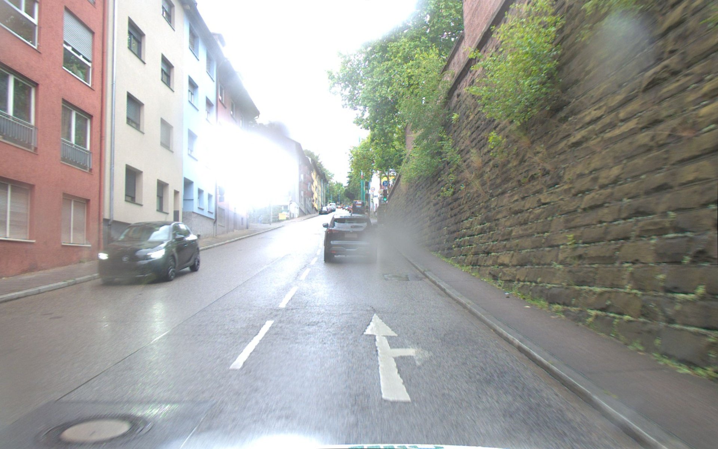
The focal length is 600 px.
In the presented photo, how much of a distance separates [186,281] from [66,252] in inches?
232

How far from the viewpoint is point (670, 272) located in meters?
6.53

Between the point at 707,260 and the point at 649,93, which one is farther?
the point at 649,93

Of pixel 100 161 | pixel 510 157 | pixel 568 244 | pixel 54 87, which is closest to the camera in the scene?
pixel 568 244

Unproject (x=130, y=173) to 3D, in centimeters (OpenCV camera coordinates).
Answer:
(-939, -180, 2421)

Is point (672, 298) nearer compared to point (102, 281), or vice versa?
point (672, 298)

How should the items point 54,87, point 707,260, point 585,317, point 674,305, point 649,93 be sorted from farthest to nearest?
point 54,87 > point 585,317 > point 649,93 > point 674,305 > point 707,260

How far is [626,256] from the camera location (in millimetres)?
7607

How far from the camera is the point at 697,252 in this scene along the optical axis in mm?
6117

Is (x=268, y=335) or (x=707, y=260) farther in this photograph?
(x=268, y=335)

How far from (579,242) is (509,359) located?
2.99 meters

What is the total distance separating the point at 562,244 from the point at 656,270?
10.2ft

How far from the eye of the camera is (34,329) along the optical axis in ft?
28.4

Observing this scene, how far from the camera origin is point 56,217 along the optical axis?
17.8 m

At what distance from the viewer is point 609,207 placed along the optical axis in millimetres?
8392

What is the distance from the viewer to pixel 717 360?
18.0 ft

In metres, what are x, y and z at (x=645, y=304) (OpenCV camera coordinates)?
(3.21, 0.91, 6.91)

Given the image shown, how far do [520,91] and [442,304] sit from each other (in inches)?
202

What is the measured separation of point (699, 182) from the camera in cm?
633

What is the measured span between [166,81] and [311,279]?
17.9 meters

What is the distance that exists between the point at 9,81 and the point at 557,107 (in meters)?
13.7

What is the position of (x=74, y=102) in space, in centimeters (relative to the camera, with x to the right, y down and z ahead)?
(-913, -354, 1897)

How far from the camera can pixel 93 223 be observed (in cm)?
2029
